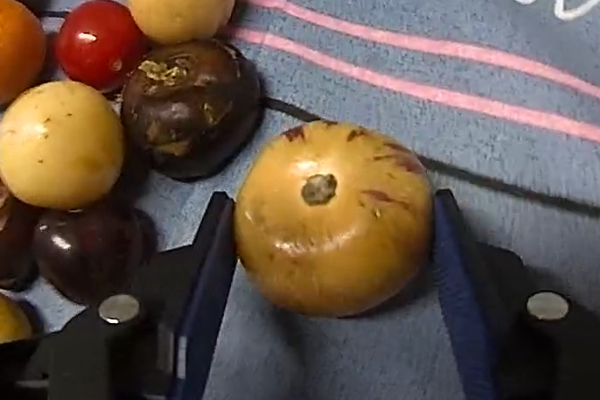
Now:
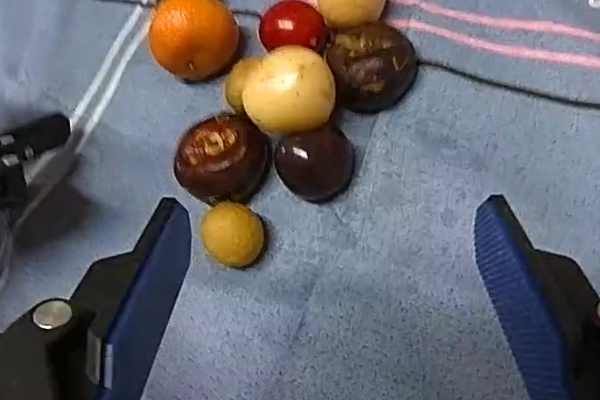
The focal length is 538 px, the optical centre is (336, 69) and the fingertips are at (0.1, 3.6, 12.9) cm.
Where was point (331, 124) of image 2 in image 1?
[113, 200]
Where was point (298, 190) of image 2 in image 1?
[64, 290]
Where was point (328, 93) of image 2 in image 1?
[96, 158]
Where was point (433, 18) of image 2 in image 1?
[301, 31]
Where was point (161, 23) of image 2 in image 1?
out of view
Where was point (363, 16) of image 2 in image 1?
[186, 28]
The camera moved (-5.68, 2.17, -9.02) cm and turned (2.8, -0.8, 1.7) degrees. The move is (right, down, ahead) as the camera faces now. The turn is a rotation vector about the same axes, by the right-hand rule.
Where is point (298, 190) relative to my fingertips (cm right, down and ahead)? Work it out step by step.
Same point in image 1: (64, 290)
Lens distortion: too large to triangulate
Estimated depth ~ 21.5 cm
Right of the camera = (x - centre x) * depth / focal length = (298 - 336) * 21.5 / 538 = -1.5 cm
Down from the camera = (y - centre y) * depth / focal length = (190 - 69) * 21.5 / 538 = 4.8 cm
From the fingertips = (right, down, depth) - fingertips = (-1.5, 4.8, 21.5) - (0.1, 3.6, 12.9) = (-1.6, 1.2, 8.6) cm
Between the fingers? no
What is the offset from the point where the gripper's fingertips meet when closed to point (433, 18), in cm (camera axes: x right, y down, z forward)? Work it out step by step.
Same point in image 1: (301, 31)
Lens distortion: small
With the camera's turn undone = (301, 31) rotated by (-2.8, 0.8, -1.7) degrees = (308, 58)
Parallax in x = 308 - 433 = -125 px
Pixels from centre = 308 - 336 = -28 px
Depth = (focal length * move right - pixels from centre * move ahead) / parallax = (538 * (-5.68) - (-28) * (-9.02)) / (-125) = (-3055.84 - 252.56) / (-125) = -3308.4 / (-125) = 26.5 cm
Right of the camera = (x - centre x) * depth / focal length = (433 - 336) * 26.5 / 538 = 4.8 cm
Down from the camera = (y - centre y) * depth / focal length = (18 - 69) * 26.5 / 538 = -2.5 cm
From the fingertips = (right, down, depth) - fingertips = (4.8, -2.5, 26.5) - (0.1, 3.6, 12.9) = (4.7, -6.1, 13.6) cm
Between the fingers? no
